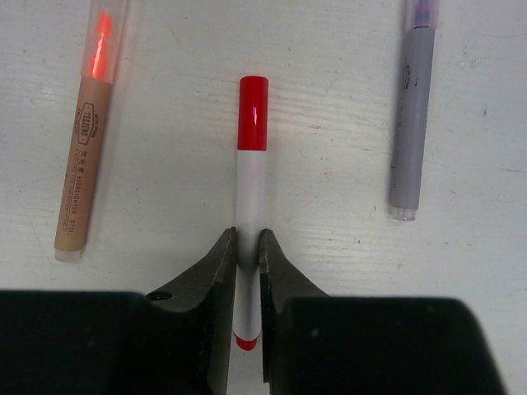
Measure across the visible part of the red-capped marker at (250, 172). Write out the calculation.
Physical size ~ 12.4 cm
Opposite edges: (247, 350), (252, 76)
Size in the image = sqrt((252 - 247)**2 + (350 - 76)**2) = 274 px
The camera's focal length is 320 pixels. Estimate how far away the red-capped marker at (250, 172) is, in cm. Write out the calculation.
Depth = focal length * physical size / size in the image = 320 * 12.4 / 274 = 14.5 cm
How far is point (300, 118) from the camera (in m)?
0.14
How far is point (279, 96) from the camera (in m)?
0.14
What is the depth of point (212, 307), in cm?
7.0
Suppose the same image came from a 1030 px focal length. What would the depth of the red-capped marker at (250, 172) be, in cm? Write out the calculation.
Depth = focal length * physical size / size in the image = 1030 * 12.4 / 274 = 46.6 cm
